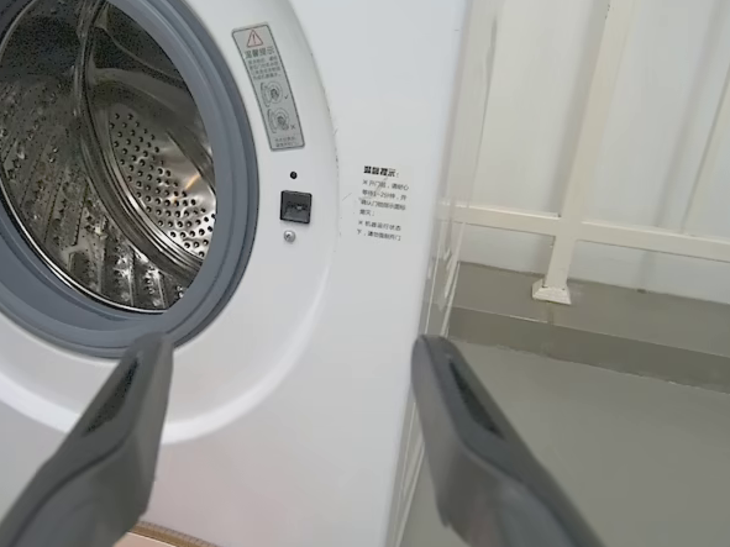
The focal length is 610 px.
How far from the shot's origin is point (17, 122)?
0.72 m

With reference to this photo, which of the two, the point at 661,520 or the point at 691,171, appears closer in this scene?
the point at 661,520

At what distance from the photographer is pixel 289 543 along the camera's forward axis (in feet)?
1.72

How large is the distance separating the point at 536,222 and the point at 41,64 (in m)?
1.00

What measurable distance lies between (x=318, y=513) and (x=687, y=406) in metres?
0.90

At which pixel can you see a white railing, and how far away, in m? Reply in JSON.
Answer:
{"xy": [719, 117], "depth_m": 1.213}

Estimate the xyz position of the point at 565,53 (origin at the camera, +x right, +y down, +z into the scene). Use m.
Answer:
(0.401, -0.450, 1.341)

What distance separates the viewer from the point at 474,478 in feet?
0.27

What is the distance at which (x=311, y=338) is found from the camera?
17.63 inches

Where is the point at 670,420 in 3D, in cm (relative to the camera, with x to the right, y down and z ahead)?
(51.9, 25.6, 111.9)

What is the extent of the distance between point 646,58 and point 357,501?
1.18 meters

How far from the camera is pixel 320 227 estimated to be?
0.43m

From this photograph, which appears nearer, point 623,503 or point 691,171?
point 623,503

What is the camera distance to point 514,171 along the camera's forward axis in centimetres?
143.8

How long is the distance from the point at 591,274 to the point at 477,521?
1498mm

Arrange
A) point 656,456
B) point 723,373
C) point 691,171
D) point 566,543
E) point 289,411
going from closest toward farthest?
point 566,543 → point 289,411 → point 656,456 → point 723,373 → point 691,171

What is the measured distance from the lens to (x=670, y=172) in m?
1.38

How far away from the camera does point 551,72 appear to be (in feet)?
4.46
